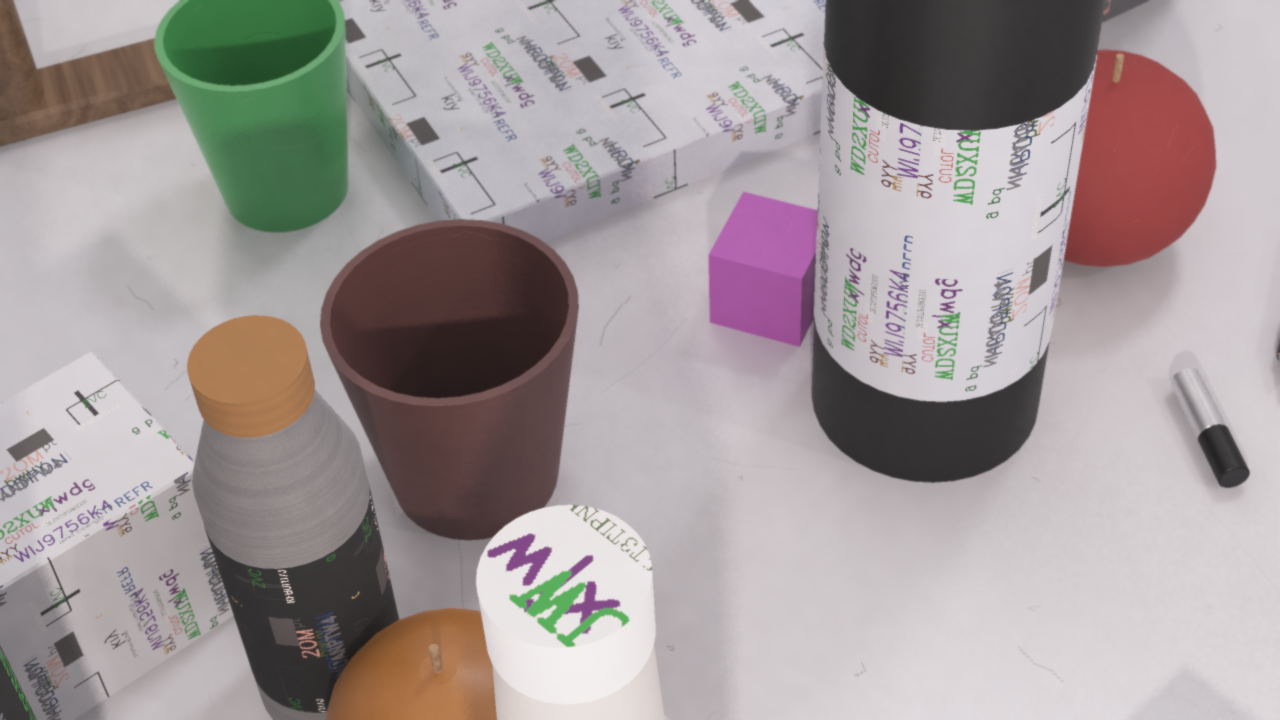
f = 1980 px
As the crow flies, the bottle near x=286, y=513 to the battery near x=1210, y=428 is 305 mm.
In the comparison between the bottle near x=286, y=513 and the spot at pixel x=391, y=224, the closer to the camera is the bottle near x=286, y=513.
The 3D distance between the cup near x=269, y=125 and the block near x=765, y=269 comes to 180 mm.
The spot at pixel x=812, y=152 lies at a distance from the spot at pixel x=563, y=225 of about 102 mm.
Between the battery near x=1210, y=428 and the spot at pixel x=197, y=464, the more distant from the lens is the battery near x=1210, y=428.
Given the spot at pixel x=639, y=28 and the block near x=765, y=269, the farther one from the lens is the spot at pixel x=639, y=28.
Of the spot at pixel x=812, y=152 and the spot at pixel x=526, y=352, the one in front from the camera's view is the spot at pixel x=526, y=352.
